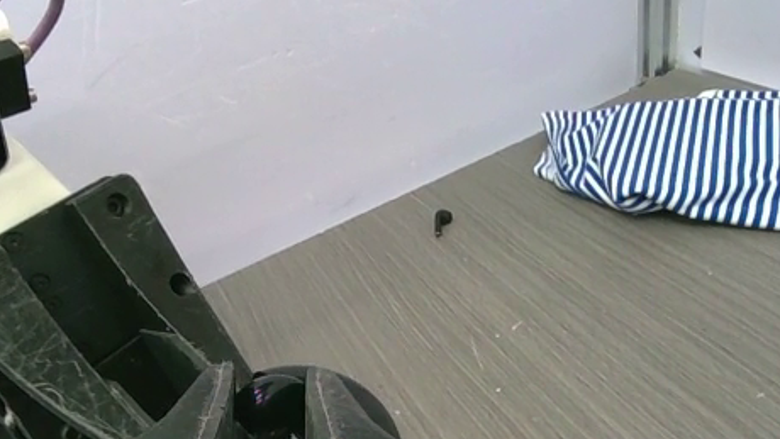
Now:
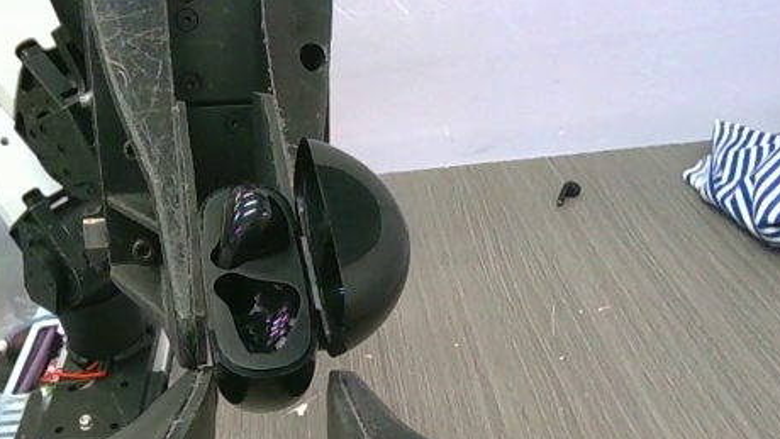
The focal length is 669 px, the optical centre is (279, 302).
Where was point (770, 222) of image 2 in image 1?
[626, 195]
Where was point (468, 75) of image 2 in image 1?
[311, 141]
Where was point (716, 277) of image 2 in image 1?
[601, 259]
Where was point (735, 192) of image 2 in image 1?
[584, 175]
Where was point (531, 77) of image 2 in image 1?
[368, 124]
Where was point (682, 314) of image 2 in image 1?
[587, 306]
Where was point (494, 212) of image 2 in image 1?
[382, 263]
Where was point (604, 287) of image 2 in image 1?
[509, 303]
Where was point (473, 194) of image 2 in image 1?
[357, 250]
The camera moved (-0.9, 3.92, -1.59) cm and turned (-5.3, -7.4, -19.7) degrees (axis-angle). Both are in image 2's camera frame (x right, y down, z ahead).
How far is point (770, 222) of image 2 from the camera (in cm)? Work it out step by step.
Match in image 1: (626, 195)
Lens distortion: too large to triangulate
Depth by eye ≈ 50.9 cm
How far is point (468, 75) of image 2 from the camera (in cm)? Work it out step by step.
Match in image 1: (311, 141)
Lens distortion: small
With the camera's turn undone = (311, 141) rotated by (5.3, 7.4, 19.7) degrees = (465, 108)
Shift in y = 108 − 75 = 33 px
Pixels from centre = 108 − 302 = -194 px
Depth = (focal length × move down − pixels from centre × move ahead) / shift = (669 × 3.92 − (-194) × (-1.59)) / 33 = (2622.48 − 308.46) / 33 = 2314.02 / 33 = 70.1 cm
